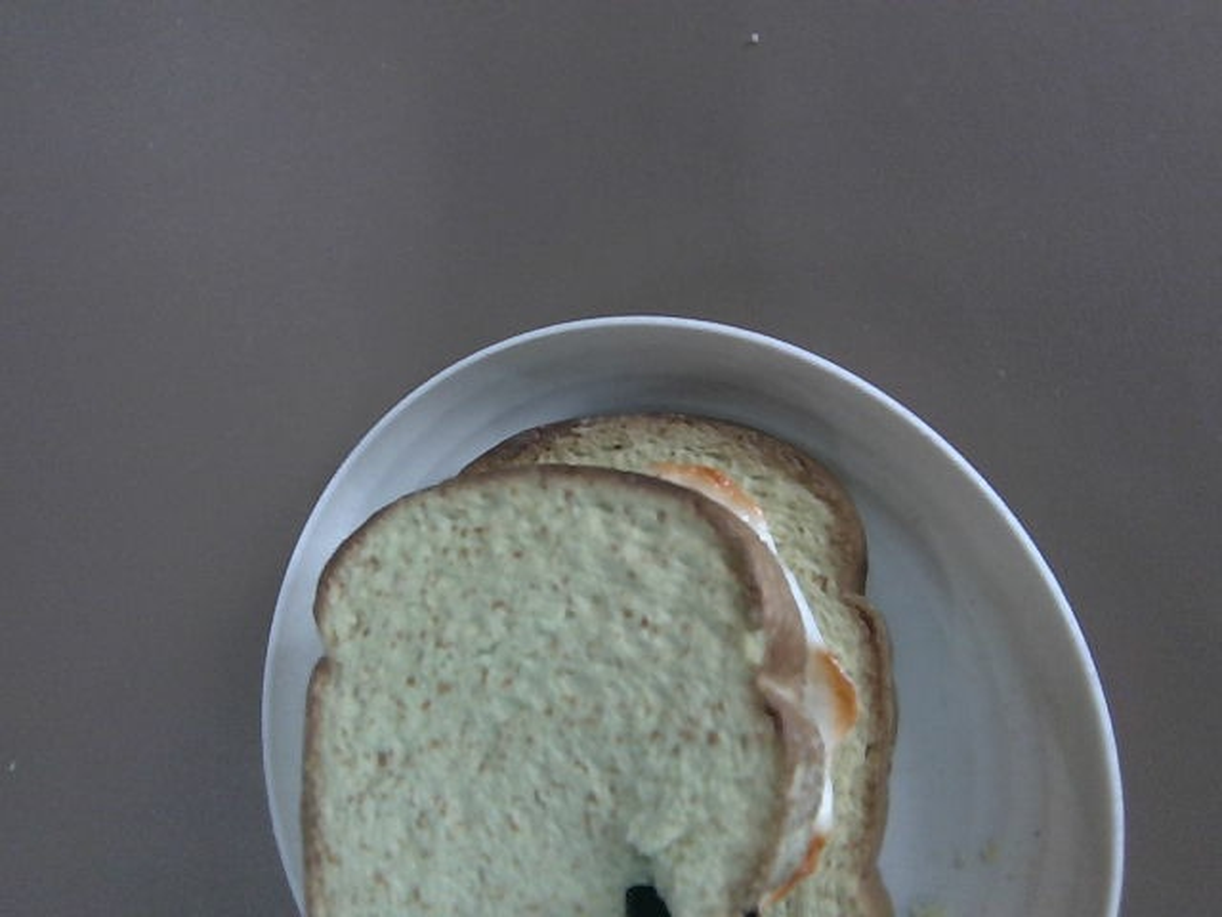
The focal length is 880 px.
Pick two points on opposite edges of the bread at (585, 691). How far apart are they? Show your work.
Physical span ≈ 9.8 cm
Edge pixels: (310, 691), (804, 691)
Apparent span = 804 − 310 = 494 px
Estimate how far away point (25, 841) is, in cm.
31.7
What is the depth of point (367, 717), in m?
0.172
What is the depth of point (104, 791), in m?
0.301
